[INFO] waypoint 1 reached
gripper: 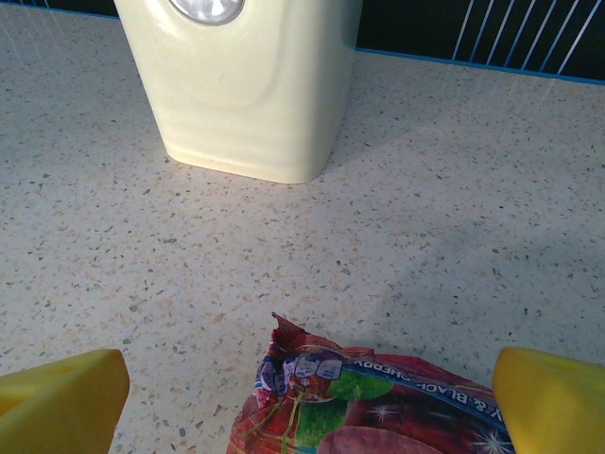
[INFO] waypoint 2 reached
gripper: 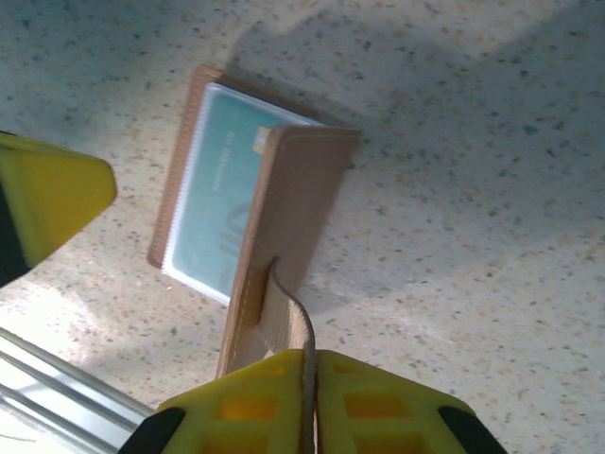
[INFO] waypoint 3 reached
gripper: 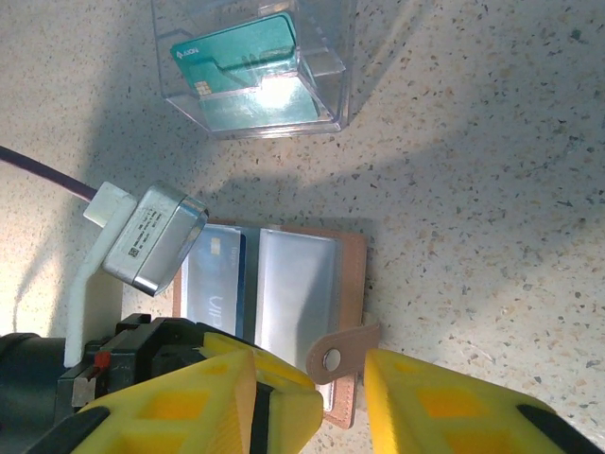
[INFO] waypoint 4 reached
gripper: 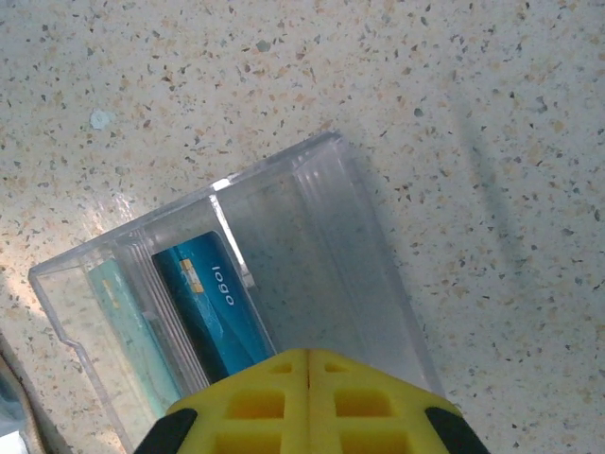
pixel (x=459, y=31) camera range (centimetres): 13.2
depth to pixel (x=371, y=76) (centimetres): 13.6
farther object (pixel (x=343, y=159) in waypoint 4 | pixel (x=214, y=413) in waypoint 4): pixel (x=343, y=159) in waypoint 4
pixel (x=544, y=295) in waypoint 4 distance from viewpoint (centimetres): 14.2
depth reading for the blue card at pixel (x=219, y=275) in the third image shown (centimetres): 24.3
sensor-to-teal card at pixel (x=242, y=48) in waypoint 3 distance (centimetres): 19.5
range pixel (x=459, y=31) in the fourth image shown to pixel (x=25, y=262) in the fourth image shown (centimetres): 19.7
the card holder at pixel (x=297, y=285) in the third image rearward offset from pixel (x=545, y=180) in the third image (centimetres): 5.3
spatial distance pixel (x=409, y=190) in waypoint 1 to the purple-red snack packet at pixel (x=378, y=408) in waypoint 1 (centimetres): 16.1
